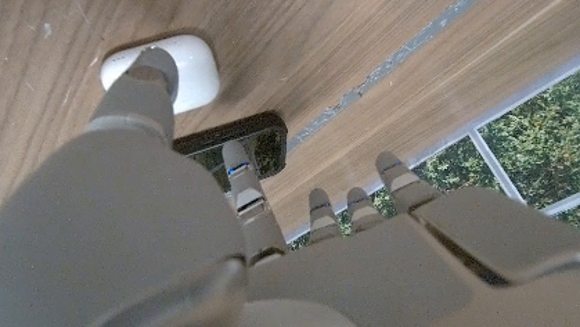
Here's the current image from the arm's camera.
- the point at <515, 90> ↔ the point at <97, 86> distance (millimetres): 474
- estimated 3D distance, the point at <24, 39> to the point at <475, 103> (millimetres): 442
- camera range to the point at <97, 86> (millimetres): 174
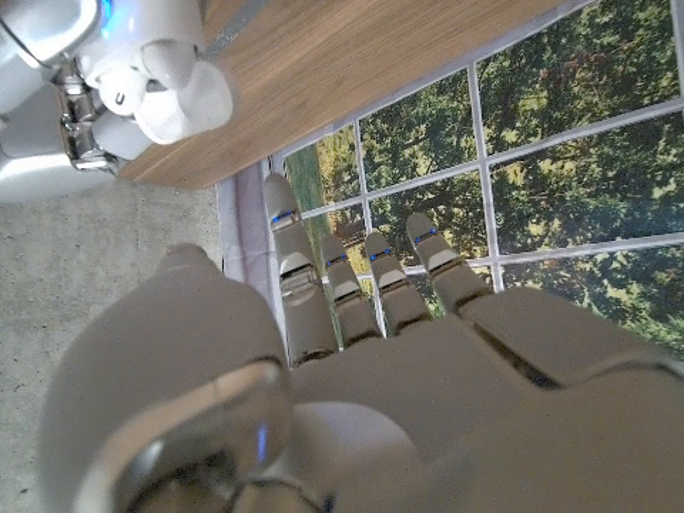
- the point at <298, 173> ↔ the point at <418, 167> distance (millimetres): 257
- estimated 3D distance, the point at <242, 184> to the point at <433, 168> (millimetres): 468
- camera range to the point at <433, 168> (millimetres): 494
